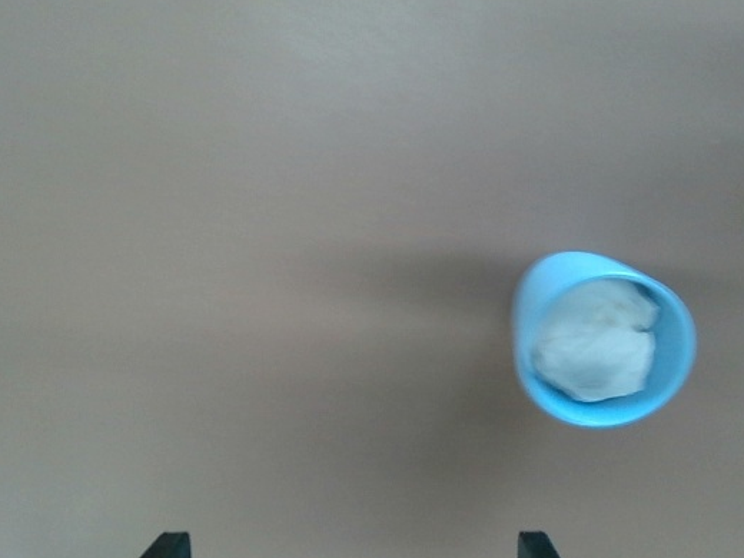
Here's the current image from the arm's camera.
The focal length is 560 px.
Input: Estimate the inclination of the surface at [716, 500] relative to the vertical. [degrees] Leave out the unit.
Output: 90
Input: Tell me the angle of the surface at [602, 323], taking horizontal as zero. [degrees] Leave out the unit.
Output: 18
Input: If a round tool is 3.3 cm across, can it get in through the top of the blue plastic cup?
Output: Yep.
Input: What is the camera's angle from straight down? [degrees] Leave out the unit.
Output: 17
